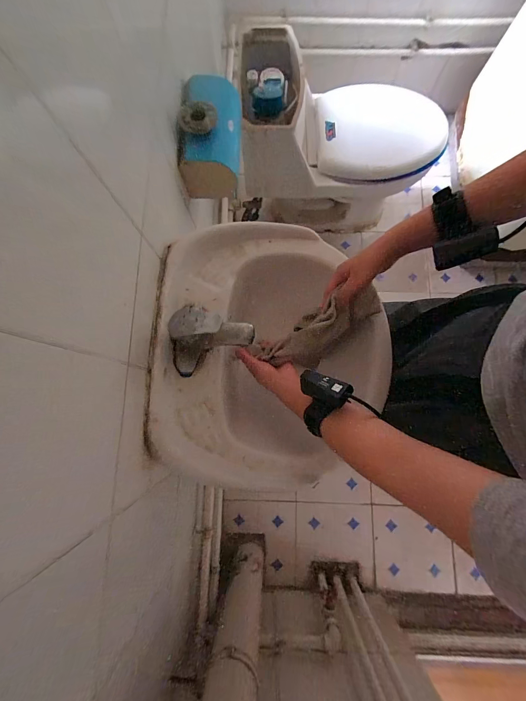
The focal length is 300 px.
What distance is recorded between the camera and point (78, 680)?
0.609 meters

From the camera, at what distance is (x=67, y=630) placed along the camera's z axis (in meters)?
0.681

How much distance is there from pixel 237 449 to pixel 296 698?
702 mm

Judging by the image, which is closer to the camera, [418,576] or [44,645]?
[44,645]

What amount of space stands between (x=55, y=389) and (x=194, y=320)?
644 millimetres

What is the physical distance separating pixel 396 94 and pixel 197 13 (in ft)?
2.890

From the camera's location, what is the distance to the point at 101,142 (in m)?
1.348

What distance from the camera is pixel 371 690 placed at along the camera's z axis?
73.8 cm

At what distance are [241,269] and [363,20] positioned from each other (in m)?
1.389

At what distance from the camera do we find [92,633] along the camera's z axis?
68.4cm

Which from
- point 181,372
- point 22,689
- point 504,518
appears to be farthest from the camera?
point 22,689

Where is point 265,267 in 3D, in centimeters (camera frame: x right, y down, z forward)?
(0.5, -16.8, 60.1)

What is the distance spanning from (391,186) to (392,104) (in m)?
0.251

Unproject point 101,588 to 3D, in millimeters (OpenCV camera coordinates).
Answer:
(-419, 620, 773)

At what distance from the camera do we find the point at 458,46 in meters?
1.257

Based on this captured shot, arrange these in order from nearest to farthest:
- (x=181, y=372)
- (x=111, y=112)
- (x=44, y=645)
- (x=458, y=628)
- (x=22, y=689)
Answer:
(x=181, y=372) < (x=22, y=689) < (x=44, y=645) < (x=458, y=628) < (x=111, y=112)

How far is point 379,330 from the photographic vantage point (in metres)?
0.512

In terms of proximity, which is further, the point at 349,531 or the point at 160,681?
the point at 349,531

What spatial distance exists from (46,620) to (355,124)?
1.631 metres

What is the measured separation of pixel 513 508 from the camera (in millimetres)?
187

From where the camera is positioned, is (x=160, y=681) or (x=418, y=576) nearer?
(x=160, y=681)

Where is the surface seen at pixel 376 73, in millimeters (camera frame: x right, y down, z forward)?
(525, -1285, 1377)

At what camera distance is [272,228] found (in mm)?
576
